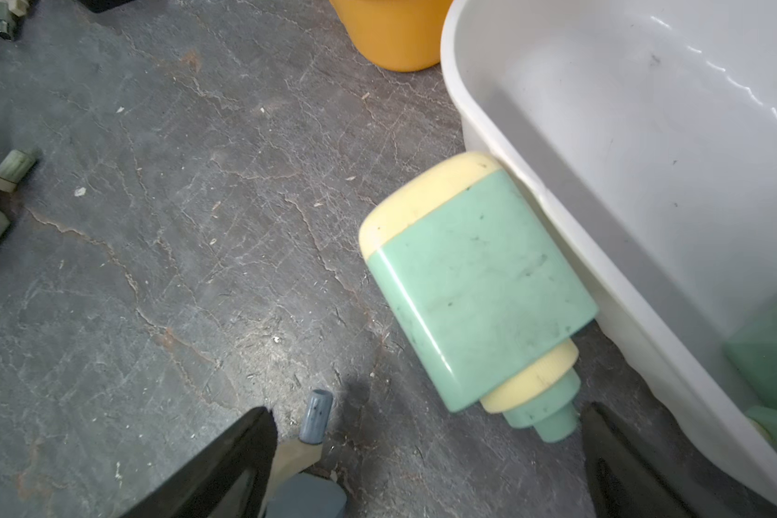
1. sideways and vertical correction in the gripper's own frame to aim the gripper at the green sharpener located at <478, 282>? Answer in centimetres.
The in-plane displacement from the gripper axis to the green sharpener located at <478, 282> amounts to 1.5 centimetres right and 4.0 centimetres up.
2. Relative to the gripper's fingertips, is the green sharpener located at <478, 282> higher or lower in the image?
The green sharpener located at <478, 282> is higher in the image.
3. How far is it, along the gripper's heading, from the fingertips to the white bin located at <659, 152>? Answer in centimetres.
In the gripper's forward direction, the gap from the tips to the white bin located at <659, 152> measures 11.6 centimetres.
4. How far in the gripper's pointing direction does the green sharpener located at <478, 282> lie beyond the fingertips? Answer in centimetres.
Depth-wise, along the approach, the green sharpener located at <478, 282> lies in front of the fingers by 1.6 centimetres.
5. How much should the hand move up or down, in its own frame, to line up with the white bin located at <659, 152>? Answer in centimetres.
The gripper's vertical error to the white bin located at <659, 152>, expressed in its own frame, is 5.8 centimetres up.
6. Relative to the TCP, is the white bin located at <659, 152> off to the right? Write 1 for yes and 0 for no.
1
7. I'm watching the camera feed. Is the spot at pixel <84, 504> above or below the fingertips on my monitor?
The spot at pixel <84, 504> appears below the fingertips in the picture.
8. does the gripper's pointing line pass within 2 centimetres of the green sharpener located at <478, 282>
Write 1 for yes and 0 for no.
0
